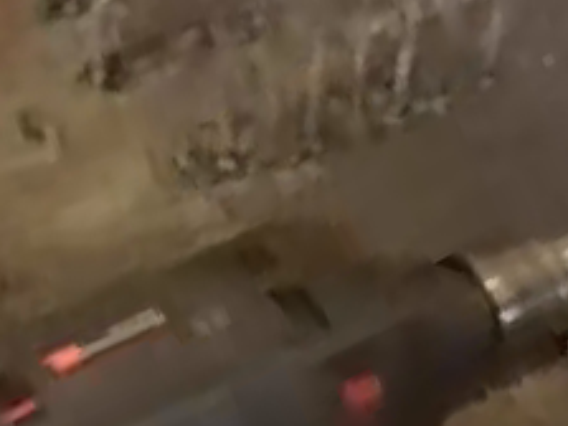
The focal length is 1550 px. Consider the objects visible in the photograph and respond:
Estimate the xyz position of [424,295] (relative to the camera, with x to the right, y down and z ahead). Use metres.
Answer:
(0.048, 0.028, 0.535)

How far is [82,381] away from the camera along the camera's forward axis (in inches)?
19.78

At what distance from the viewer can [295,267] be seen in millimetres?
538

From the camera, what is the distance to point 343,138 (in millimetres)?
653

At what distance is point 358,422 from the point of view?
53.3 cm

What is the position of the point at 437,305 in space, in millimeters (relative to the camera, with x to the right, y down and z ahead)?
(52, 32, 534)

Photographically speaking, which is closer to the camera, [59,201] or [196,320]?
[196,320]

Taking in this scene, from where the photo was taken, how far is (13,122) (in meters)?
0.644

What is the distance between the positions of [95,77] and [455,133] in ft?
0.510

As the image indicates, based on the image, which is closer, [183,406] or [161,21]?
[183,406]

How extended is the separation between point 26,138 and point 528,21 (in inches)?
8.47

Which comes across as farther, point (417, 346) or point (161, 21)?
point (161, 21)

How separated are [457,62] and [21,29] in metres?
0.189

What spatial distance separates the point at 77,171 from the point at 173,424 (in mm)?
167

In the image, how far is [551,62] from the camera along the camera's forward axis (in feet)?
2.198

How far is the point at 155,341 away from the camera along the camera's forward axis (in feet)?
1.675

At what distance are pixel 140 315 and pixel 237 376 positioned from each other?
0.038 metres

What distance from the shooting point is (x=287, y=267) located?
1.764ft

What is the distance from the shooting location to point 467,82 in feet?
2.136

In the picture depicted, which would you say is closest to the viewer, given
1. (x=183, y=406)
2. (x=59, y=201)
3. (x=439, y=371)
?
(x=183, y=406)

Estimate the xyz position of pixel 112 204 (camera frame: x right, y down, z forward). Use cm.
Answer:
(-7.0, -0.4, 63.2)

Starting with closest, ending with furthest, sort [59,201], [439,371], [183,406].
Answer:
1. [183,406]
2. [439,371]
3. [59,201]
